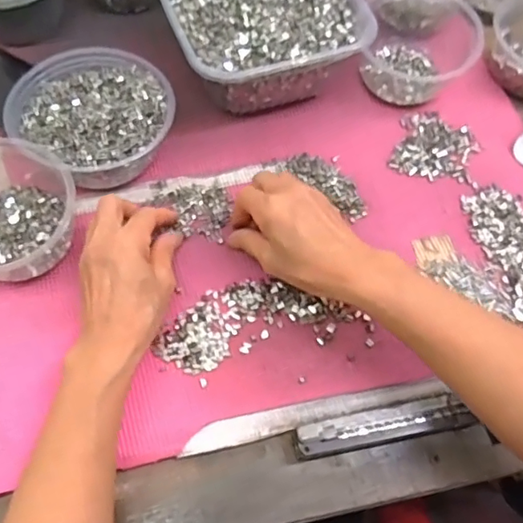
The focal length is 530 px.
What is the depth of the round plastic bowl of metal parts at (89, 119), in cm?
47.2
